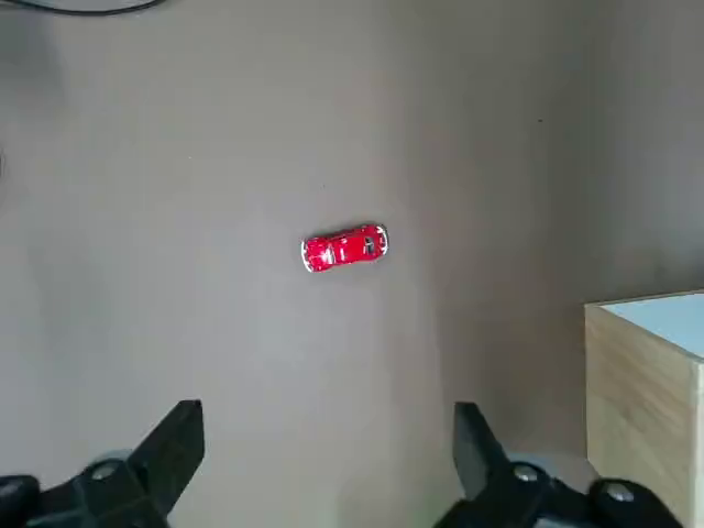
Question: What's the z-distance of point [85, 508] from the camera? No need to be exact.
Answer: The camera is 8 cm from point [85, 508].

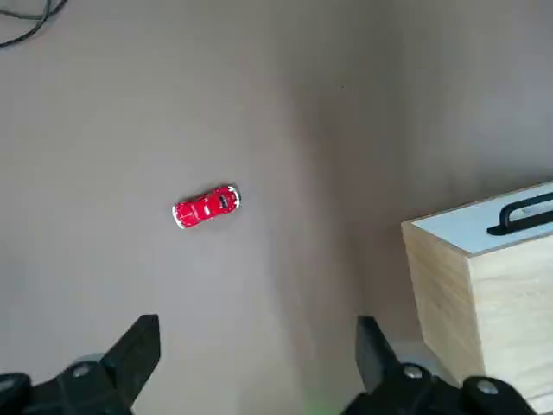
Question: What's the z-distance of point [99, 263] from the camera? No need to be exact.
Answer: The camera is 61 cm from point [99, 263].

